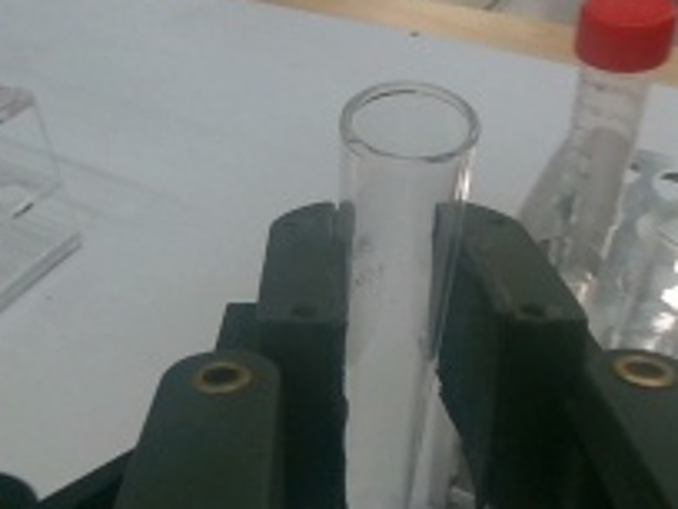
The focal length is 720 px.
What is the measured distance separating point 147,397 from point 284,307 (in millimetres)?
179

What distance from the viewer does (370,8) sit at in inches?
21.01

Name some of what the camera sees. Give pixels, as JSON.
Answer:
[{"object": "clear glass tube", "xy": [403, 291]}]

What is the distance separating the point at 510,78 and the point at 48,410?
0.979ft

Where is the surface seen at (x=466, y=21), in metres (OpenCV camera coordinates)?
(0.091, -0.164, 0.515)

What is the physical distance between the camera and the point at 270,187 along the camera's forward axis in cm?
33.5

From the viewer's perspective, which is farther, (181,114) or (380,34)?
(380,34)

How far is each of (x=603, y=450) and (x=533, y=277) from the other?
0.87 inches

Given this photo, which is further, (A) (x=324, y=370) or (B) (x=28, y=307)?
(B) (x=28, y=307)

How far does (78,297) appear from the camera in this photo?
0.282 meters

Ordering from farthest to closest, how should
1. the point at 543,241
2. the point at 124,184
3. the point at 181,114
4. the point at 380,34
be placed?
the point at 380,34 → the point at 181,114 → the point at 124,184 → the point at 543,241

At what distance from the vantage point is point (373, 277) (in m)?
0.085

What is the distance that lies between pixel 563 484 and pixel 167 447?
45mm

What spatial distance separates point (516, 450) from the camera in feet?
0.264

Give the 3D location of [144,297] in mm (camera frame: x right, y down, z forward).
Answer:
(-76, 17, 281)

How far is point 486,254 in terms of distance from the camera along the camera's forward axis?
0.290 ft

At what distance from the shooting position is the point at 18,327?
27.0 centimetres

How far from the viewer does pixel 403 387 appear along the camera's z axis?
92 millimetres
